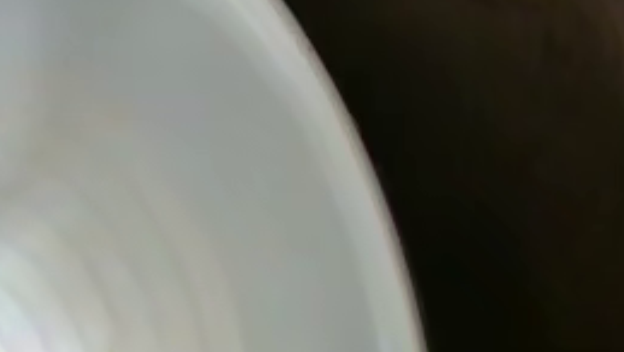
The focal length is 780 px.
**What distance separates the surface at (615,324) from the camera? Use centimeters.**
8.9 centimeters

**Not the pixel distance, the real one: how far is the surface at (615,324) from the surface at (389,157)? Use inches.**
1.4 inches

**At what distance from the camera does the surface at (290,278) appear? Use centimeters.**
11.1 centimeters

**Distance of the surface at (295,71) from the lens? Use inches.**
4.3 inches

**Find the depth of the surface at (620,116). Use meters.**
0.088 meters

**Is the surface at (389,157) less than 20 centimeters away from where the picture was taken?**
yes

